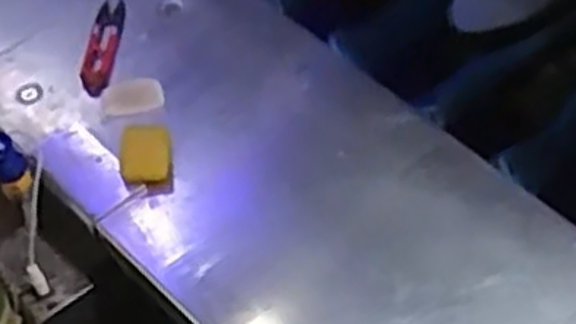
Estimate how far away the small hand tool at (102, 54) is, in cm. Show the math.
Edge pixels: (119, 0), (92, 97)
Physical size across the line of sight ≈ 8.2 cm
Apparent size = √((119 − 92)² + (97 − 0)²) = 101 px
Focal length ≈ 930 px
Distance from the camera = focal length × physical size / apparent size = 930 × 8.2 / 101 = 75.5 cm
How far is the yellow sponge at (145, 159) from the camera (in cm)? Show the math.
Edge pixels: (145, 124), (145, 185)
Physical size across the line of sight ≈ 4.5 cm
Apparent size = 185 − 124 = 61 px
Distance from the camera = focal length × physical size / apparent size = 930 × 4.5 / 61 = 68.6 cm
